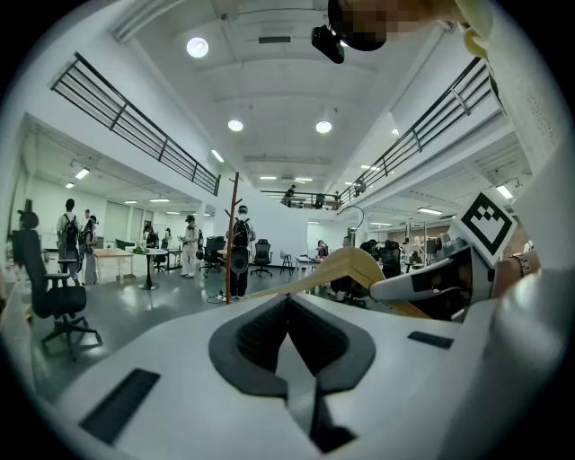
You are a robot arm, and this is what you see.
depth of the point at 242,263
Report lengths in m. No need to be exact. 2.5m.
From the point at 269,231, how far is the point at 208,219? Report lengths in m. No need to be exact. 3.3m.
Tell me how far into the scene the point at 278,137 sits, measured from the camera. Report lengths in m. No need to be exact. 5.0m.
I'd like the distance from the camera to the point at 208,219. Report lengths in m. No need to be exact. 6.2m.
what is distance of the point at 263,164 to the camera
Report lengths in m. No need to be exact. 7.0m.
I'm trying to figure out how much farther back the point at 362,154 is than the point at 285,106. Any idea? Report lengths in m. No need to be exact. 1.5m.
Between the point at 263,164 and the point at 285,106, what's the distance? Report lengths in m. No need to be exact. 3.6m.
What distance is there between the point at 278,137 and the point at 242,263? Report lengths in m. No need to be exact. 5.1m.
